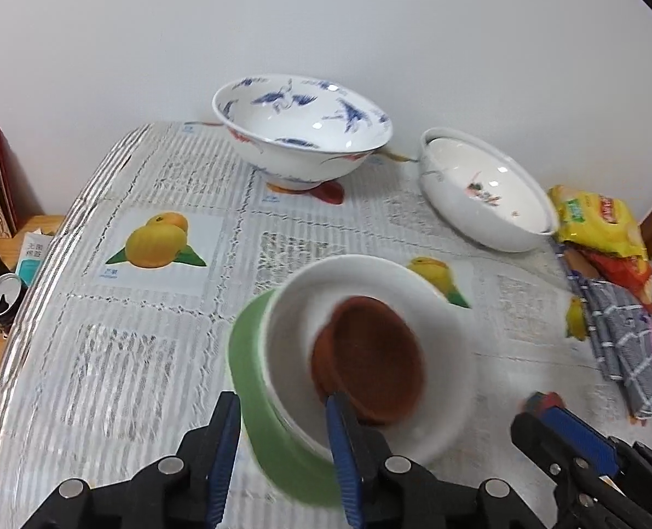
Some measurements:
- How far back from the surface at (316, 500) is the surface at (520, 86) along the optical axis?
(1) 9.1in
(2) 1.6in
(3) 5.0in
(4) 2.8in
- 1
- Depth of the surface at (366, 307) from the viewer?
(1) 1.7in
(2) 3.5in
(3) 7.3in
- 3
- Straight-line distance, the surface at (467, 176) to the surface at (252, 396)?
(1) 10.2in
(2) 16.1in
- 2
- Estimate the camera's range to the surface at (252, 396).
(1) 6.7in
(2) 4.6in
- 1
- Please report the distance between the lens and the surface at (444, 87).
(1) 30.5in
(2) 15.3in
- 2
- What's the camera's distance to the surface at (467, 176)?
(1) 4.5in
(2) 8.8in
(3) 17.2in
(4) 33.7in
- 3
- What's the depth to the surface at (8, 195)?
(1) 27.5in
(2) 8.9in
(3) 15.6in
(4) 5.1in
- 3
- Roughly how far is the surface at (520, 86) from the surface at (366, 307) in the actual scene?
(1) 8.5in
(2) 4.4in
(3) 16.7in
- 3
